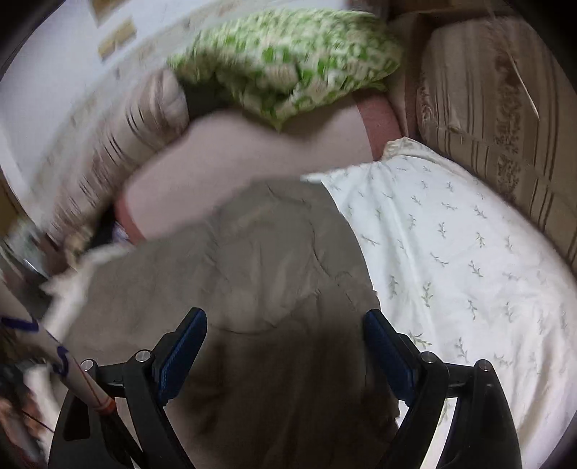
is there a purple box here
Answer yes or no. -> no
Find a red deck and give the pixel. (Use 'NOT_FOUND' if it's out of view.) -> NOT_FOUND
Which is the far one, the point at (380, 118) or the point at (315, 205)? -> Comparing how far the point at (380, 118) and the point at (315, 205) are from the camera, the farther is the point at (380, 118).
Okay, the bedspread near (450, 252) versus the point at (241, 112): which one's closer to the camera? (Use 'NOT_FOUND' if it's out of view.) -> In this photo, of the bedspread near (450, 252) and the point at (241, 112), the one closer to the camera is the bedspread near (450, 252).
